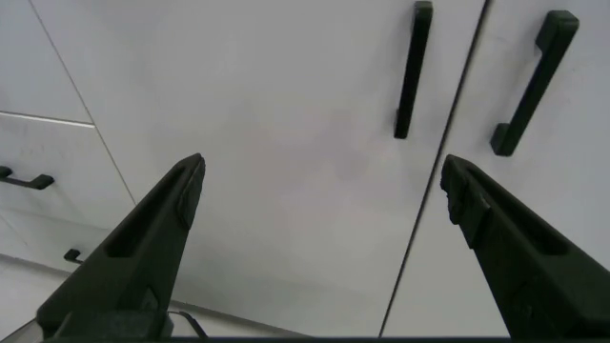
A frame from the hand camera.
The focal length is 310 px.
Q1. What distance is there between the surface at <343, 325> and the surface at <64, 160> (metres)?
A1. approx. 0.489m

Q2. Depth reading at the surface at <94, 137> (metres)?
A2. approx. 0.384m

Q3. Let me know the depth of the surface at <167, 78>. Answer in metres.
A3. approx. 0.298m

Q4. How far away does the surface at <64, 160> sit from the point where this was shot (metres)?
A4. approx. 0.438m

Q5. How far is the surface at <343, 325> from me, looking through this camera (metres)?
A5. approx. 0.511m

Q6. depth of the surface at <487, 139>
Answer in metres.
A6. approx. 0.254m

Q7. Camera-wise, the surface at <88, 34> or the surface at <74, 207>, which is closer?
A7. the surface at <88, 34>

